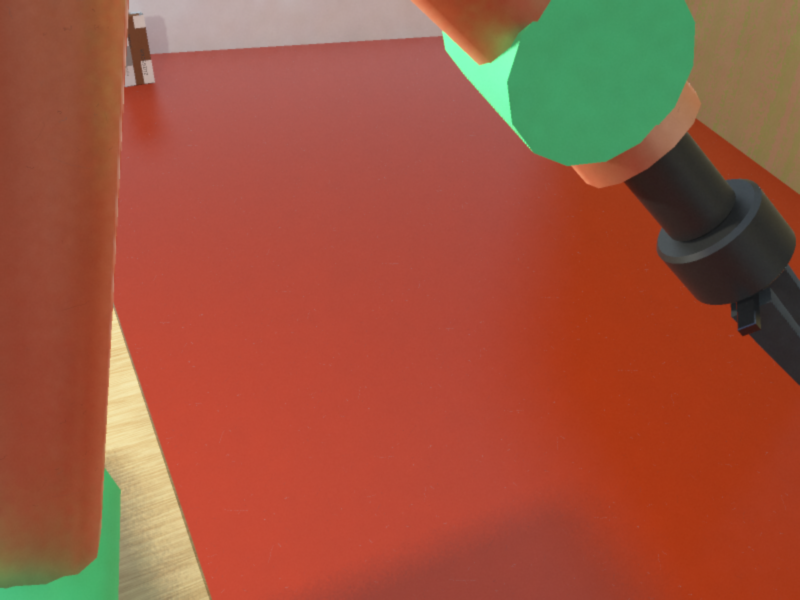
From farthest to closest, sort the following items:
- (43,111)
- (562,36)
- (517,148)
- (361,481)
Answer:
(517,148), (361,481), (562,36), (43,111)

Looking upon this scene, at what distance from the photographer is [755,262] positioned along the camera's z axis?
0.407 metres

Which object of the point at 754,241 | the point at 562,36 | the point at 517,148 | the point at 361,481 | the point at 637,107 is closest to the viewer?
the point at 562,36

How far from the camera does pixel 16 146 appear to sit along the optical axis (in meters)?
0.232

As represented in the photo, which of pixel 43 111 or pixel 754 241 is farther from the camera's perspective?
pixel 754 241

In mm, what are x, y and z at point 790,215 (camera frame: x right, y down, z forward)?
(1245, -269, 2485)

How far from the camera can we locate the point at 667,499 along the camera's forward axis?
156.1 centimetres

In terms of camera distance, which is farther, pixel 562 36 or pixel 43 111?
pixel 562 36

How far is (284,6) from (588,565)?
9.512 feet

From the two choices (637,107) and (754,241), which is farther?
(754,241)

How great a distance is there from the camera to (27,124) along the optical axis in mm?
230

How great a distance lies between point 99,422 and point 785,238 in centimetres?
35.1

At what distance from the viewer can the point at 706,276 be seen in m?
0.417

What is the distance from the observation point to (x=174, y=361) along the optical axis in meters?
1.851

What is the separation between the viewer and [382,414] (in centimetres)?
172.9

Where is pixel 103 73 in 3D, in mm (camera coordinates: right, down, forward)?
(-91, -70, 240)

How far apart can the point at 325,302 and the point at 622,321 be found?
2.543 ft

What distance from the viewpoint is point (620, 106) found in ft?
1.176

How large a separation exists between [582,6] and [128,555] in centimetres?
51.2

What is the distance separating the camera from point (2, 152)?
232 millimetres

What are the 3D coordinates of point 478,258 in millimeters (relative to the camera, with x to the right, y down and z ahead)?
(225, -119, 2239)

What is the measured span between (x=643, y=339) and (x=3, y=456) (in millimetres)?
1834

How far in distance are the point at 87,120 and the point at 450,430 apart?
1.507 m
